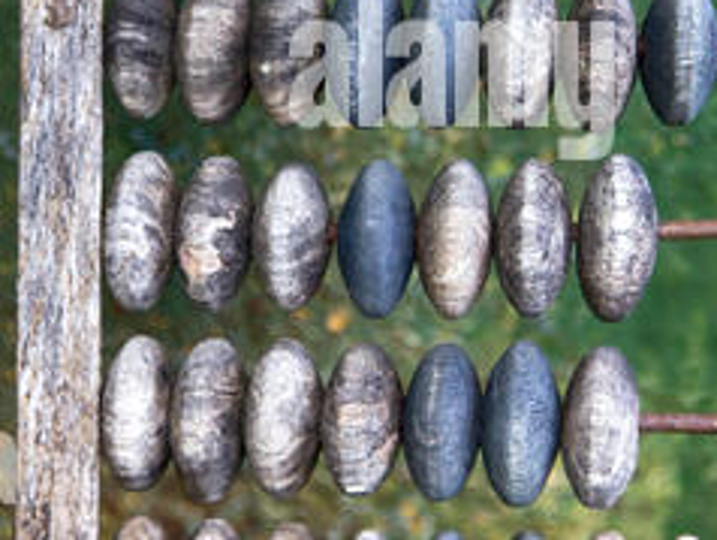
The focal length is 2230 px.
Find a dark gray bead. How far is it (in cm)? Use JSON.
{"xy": [519, 423], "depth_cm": 46.9}
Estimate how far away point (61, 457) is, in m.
0.483
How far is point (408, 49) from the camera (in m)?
0.472
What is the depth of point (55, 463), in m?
0.483
